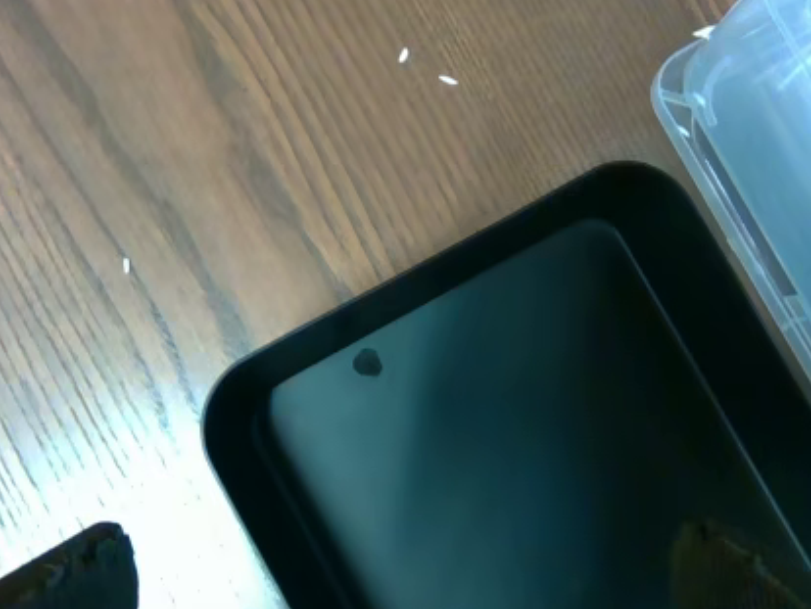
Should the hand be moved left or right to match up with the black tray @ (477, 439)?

Right.

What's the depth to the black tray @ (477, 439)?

Looks like 25.3 centimetres.

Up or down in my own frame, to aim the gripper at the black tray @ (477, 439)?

Move down.

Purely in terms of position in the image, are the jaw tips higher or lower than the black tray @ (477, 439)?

In the image, the jaw tips appear lower than the black tray @ (477, 439).

